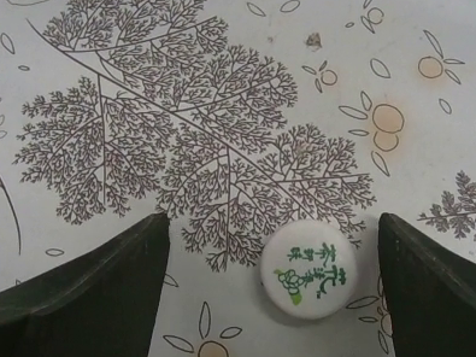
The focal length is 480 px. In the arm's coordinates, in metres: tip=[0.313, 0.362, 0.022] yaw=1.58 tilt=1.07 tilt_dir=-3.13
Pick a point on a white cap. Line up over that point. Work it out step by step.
White cap: at (306, 274)
Spot straight below the gripper: (272, 227)
Error right in the image ≈ 0.010 m
Error up in the image ≈ -0.015 m
Image right, in the arm's axes = (cos(yaw), sin(yaw)) = (cos(1.58), sin(1.58)) = (-0.009, 1.000)
Image up, in the arm's axes = (-sin(yaw), cos(yaw)) = (-1.000, -0.009)
Move = error right × image right + error up × image up = 0.010 × (-0.009, 1.000) + (-0.015) × (-1.000, -0.009) = (0.015, 0.010) m
New position = tip + move = (0.313, 0.362) + (0.015, 0.010) = (0.328, 0.372) m
Length of the move = √(0.015² + 0.010²) = 0.018 m
Already lined up (within 0.02 m)? 0.018 < 0.02, so yes
